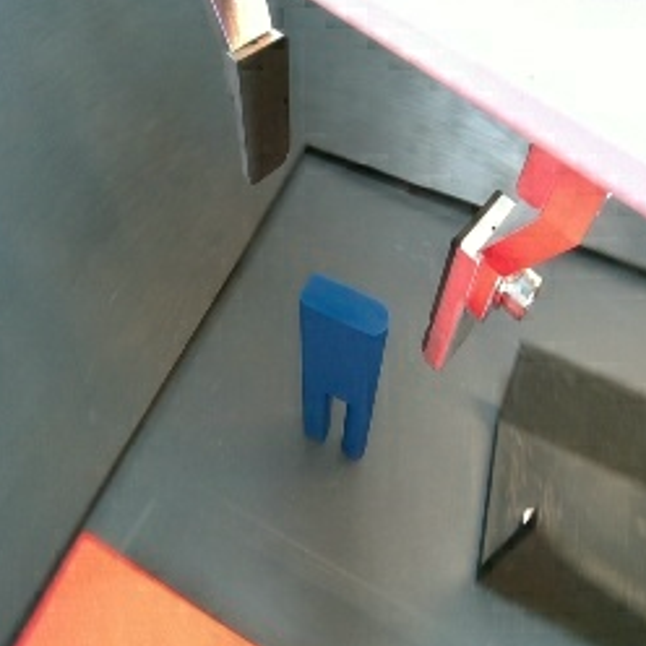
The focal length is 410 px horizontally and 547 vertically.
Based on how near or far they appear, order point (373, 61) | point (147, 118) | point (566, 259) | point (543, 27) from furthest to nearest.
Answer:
point (373, 61), point (566, 259), point (147, 118), point (543, 27)

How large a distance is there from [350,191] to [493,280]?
0.278 metres

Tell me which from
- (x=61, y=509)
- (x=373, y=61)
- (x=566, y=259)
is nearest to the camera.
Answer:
(x=61, y=509)

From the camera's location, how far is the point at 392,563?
22.4 cm

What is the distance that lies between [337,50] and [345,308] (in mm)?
265

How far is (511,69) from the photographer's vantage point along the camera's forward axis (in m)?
0.070

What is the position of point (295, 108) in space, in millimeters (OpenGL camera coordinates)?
(-26, 151, -382)

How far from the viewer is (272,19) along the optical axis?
37.0 centimetres

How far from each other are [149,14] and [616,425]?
0.364 meters

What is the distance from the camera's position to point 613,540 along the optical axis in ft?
0.742

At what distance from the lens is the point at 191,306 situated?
284 millimetres

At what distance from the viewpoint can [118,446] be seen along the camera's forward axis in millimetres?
240

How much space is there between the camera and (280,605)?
0.698 ft

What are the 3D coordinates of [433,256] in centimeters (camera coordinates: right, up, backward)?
(9.0, 4.1, -33.4)

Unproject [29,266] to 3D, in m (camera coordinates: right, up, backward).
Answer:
(-0.159, 0.023, -0.217)

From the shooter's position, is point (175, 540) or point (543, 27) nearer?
point (543, 27)

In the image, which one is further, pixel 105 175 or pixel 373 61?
pixel 373 61

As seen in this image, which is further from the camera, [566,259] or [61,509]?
[566,259]

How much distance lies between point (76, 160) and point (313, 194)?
188mm

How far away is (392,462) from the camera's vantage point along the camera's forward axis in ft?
0.825

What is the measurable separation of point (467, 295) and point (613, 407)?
0.627 feet

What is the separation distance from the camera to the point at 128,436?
0.806 feet
